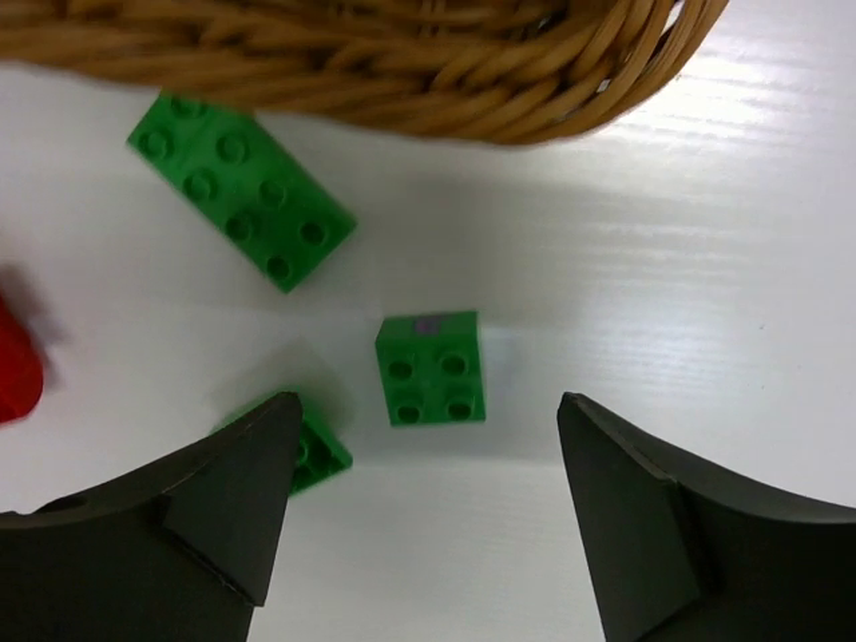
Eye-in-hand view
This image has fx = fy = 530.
- In a left-right flipped copy of this picture, which side would the red lego located at [22, 375] be on relative to the green lego located at [216, 154], left or right?
A. left
B. right
- B
- If the gripper swept sideways toward the red lego located at [22, 375], which of its sides, right or left, would the gripper reach last, as seen from the camera?
A. right
B. left
- B
